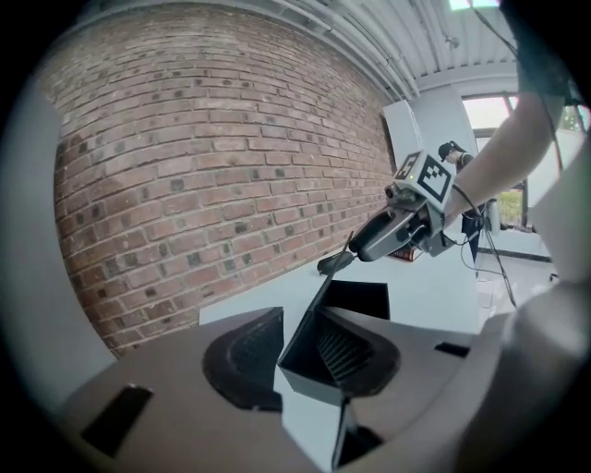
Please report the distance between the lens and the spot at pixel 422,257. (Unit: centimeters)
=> Roughly 43.3 cm.
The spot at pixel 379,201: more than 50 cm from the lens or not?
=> Yes.
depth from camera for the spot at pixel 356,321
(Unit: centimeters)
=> Roughly 7.7 cm.
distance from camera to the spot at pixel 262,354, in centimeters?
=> Roughly 7.7 cm.
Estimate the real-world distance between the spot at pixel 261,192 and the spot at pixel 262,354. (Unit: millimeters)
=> Roughly 491 mm.
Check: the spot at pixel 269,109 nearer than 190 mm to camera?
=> No.
